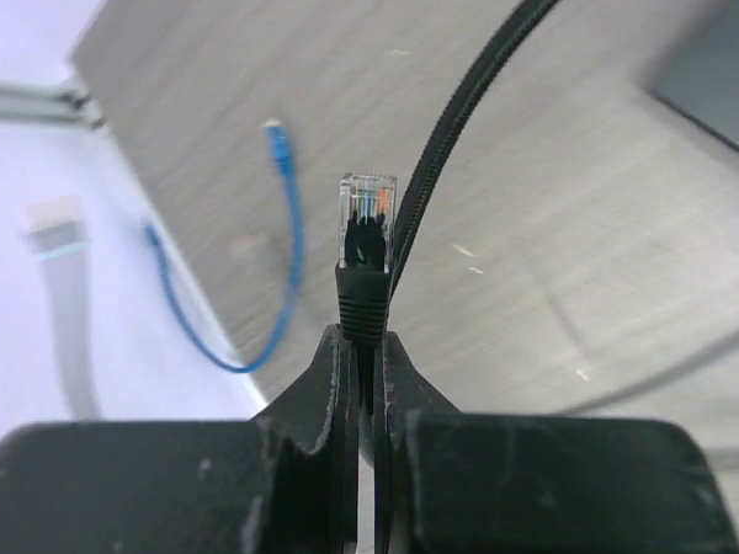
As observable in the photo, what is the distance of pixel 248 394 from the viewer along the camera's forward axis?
0.485m

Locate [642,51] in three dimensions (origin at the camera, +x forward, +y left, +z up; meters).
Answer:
(0.273, -0.157, 0.130)

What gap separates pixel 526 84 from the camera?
304mm

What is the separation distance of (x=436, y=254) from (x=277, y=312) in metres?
0.160

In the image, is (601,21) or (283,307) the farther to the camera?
(283,307)

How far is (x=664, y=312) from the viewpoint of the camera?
0.972 ft

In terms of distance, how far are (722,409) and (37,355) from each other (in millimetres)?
489

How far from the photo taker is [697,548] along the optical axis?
2.9cm

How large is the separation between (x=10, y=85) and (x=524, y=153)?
471mm

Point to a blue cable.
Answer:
(297,249)

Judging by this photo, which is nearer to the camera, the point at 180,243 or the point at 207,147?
the point at 207,147

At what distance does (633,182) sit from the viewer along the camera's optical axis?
0.948ft

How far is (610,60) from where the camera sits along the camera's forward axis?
281mm

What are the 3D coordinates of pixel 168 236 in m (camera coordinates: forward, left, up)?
(0.477, 0.198, 0.039)

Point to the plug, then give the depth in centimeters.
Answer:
(366, 225), 10.2 centimeters

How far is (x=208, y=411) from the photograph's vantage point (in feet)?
1.548

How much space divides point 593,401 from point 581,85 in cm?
20.7

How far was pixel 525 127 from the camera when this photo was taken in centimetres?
30.9

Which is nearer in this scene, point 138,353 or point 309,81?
point 309,81
